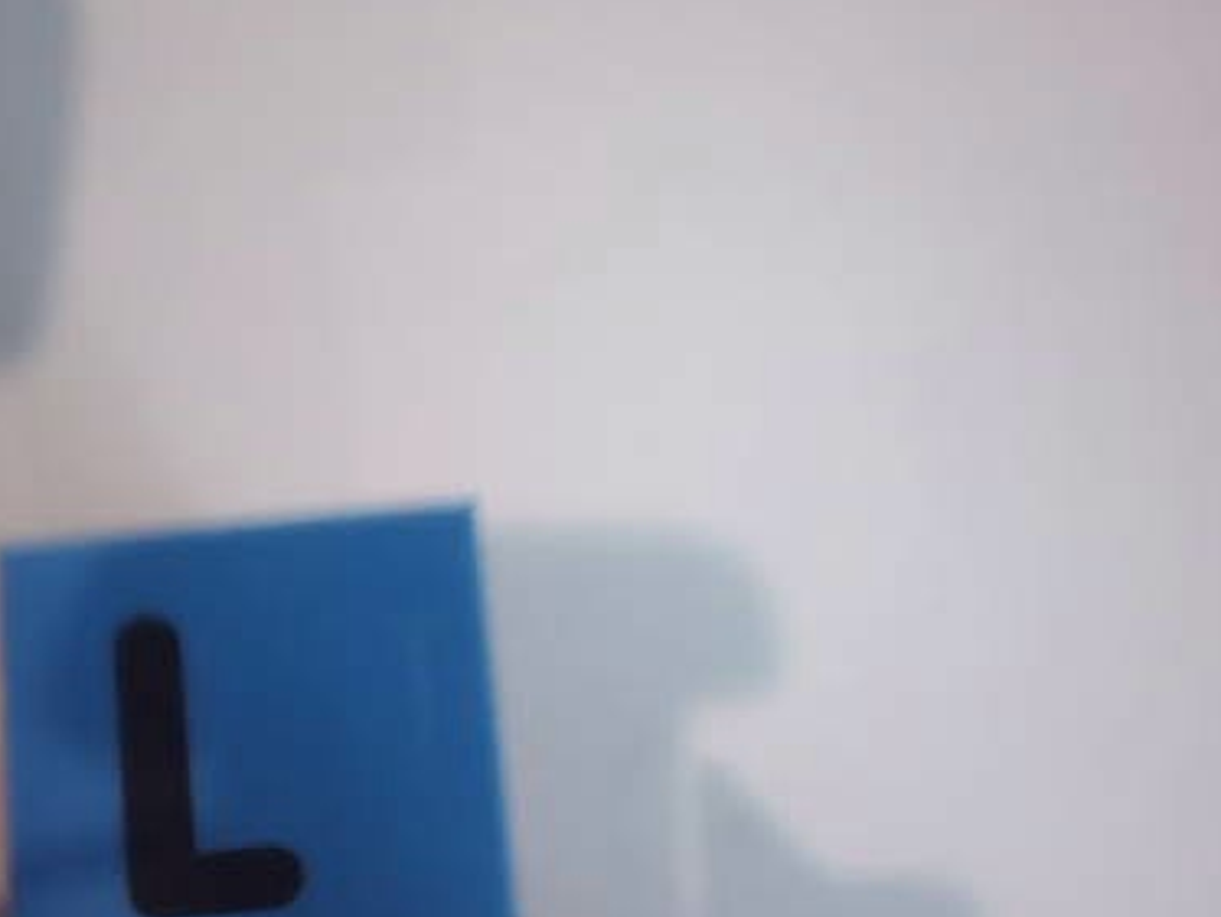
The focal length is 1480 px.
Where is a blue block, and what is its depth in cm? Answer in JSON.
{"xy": [331, 641], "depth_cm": 14.8}
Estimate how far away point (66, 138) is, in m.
0.265
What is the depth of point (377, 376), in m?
0.260
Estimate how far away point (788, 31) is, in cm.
28.3
